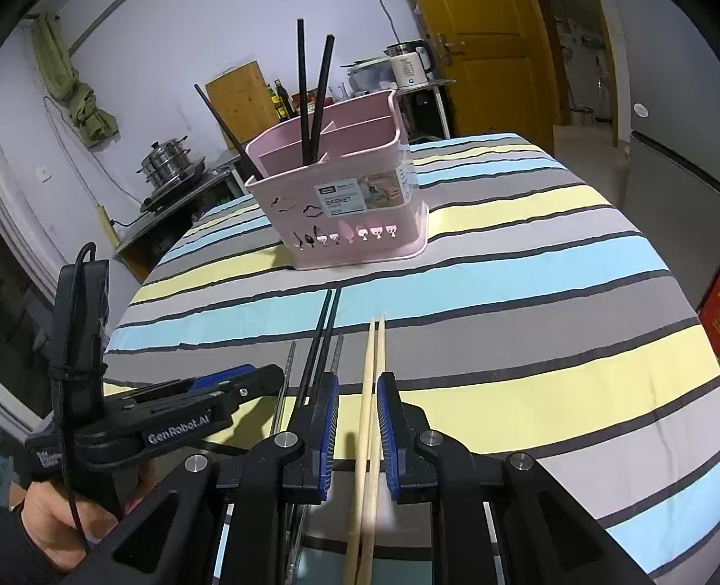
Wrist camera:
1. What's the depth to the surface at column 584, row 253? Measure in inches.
7.5 in
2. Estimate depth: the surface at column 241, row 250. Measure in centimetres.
39.0 cm
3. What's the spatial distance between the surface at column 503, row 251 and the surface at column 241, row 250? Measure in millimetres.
332 mm
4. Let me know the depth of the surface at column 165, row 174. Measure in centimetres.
110.4 cm
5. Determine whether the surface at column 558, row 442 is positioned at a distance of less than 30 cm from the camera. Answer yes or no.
yes
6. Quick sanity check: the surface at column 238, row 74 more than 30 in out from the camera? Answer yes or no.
yes
